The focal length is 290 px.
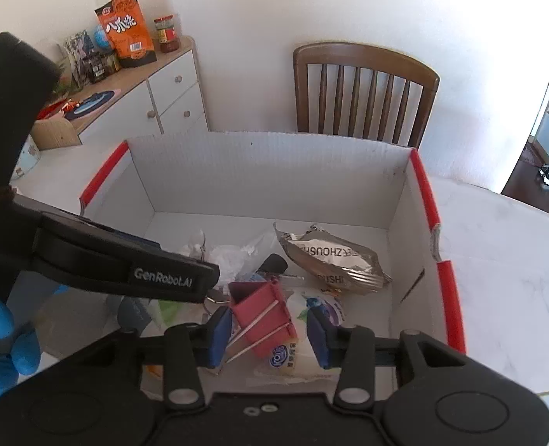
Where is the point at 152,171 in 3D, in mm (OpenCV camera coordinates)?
(-130, -57, 290)

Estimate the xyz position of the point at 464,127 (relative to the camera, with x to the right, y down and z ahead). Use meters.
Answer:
(0.700, -0.368, 0.866)

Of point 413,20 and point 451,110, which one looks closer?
point 413,20

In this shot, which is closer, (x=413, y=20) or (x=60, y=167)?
(x=60, y=167)

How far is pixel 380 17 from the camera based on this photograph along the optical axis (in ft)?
2.246

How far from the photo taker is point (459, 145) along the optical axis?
926 mm

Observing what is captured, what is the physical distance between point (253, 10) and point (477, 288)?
37.67 inches

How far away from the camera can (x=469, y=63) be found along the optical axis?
689 millimetres

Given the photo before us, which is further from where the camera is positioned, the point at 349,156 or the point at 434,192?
the point at 434,192

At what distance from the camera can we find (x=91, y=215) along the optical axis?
0.717ft

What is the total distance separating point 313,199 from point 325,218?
30 mm

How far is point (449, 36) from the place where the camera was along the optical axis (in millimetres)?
649

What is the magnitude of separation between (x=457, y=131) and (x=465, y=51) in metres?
0.318

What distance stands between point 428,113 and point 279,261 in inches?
30.97

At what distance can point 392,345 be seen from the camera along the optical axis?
8.2 cm

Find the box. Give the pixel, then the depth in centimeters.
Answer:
[268, 175], 27.5 centimeters

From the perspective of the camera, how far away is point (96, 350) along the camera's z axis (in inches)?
2.71

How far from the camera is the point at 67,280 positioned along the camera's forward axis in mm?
68
